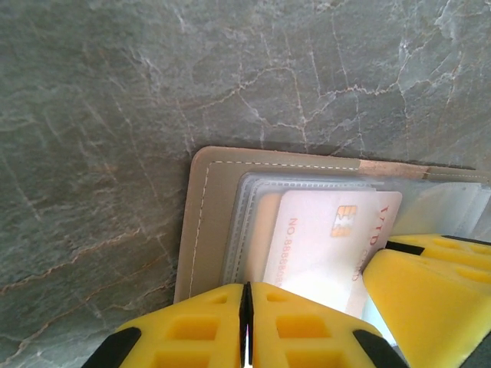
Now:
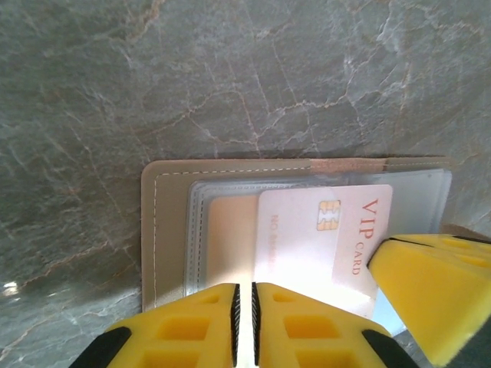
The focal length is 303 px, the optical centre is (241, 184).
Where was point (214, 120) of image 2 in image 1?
[264, 99]
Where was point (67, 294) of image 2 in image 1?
[93, 284]
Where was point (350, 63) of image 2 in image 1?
[405, 47]
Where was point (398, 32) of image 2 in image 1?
[456, 17]
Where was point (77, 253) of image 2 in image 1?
[107, 239]
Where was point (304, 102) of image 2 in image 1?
[356, 87]
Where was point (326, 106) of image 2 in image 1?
[376, 93]
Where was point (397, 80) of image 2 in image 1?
[448, 70]
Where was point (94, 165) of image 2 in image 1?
[134, 141]
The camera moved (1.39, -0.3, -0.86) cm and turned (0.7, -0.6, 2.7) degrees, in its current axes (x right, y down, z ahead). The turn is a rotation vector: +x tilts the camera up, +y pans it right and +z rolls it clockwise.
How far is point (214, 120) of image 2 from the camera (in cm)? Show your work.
Same point in image 1: (264, 99)
Lens distortion: small
Corrected for the turn = (264, 99) rotated by (-0.7, 0.6, -2.7) degrees = (263, 102)
Disparity in x = 263 - 214 = 49 px
Pixels from centre = 263 - 241 = 22 px
Depth = (focal length * move right - pixels from centre * move ahead) / disparity = (303 * 1.39 - 22 * (-0.86)) / 49 = (421.17 - (-18.92)) / 49 = 440.09 / 49 = 9.0 cm
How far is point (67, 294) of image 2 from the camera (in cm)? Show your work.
Same point in image 1: (93, 284)
Lens distortion: small
Corrected for the turn = (93, 284) rotated by (-0.7, 0.6, -2.7) degrees = (101, 294)
Disparity in x = 101 - 67 = 34 px
Pixels from centre = 101 - 241 = -140 px
Depth = (focal length * move right - pixels from centre * move ahead) / disparity = (303 * 1.39 - (-140) * (-0.86)) / 34 = (421.17 - 120.4) / 34 = 300.77 / 34 = 8.8 cm
